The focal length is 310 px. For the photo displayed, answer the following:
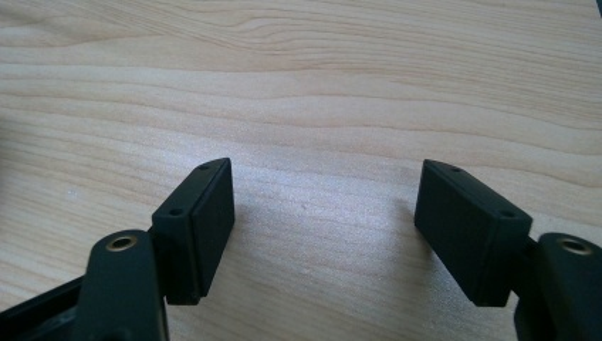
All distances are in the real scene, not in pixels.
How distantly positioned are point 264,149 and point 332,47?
0.07m

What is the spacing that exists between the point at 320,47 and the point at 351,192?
0.257 ft

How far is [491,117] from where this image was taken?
0.433 feet

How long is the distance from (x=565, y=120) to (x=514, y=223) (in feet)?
0.34

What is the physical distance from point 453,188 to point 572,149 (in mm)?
89

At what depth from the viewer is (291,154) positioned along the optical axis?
0.12 meters

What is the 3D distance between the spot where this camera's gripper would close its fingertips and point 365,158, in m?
0.02

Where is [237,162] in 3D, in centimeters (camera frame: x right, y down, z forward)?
(-2.4, -0.3, 11.8)

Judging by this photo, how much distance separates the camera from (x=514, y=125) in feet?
0.43

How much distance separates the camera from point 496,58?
150 millimetres

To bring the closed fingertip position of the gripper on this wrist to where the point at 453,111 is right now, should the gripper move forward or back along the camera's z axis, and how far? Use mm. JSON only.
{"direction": "forward", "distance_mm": 21}

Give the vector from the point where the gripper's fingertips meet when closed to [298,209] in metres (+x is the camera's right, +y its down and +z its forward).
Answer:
(-0.009, 0.007, -0.003)

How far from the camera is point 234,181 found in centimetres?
11.5

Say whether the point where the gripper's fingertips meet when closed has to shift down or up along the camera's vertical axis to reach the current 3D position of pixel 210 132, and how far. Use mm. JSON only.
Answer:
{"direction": "up", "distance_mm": 22}

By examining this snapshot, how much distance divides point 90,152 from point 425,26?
0.17m

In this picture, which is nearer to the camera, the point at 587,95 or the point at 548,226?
the point at 548,226

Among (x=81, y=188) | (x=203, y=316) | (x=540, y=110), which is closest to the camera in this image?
(x=203, y=316)

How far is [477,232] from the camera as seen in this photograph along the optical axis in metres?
0.07

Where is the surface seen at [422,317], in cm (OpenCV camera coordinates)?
(3.7, 4.4, 9.3)

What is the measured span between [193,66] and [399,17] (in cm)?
10.9

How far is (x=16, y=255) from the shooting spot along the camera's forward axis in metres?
0.10

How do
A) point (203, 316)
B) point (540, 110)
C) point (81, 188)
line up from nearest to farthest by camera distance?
point (203, 316) → point (81, 188) → point (540, 110)

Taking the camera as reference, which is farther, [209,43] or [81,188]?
[209,43]

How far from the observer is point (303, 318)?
9.2cm

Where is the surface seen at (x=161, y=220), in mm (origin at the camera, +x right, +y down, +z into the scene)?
(-29, 10, 63)

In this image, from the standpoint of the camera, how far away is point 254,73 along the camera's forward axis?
14.1 centimetres
